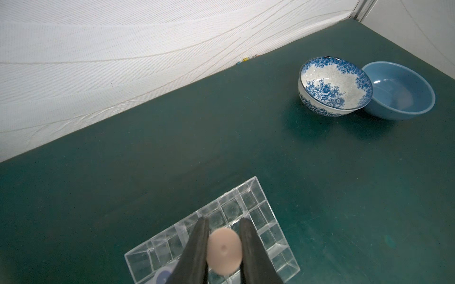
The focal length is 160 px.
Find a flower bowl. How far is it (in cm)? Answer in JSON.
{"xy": [334, 85], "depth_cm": 28.6}
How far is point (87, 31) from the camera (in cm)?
21.5
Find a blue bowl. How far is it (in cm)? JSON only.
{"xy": [403, 90], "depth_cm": 28.8}
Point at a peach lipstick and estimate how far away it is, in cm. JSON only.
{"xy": [223, 251], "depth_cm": 6.9}
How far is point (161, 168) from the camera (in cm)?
25.3
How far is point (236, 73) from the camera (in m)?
0.348
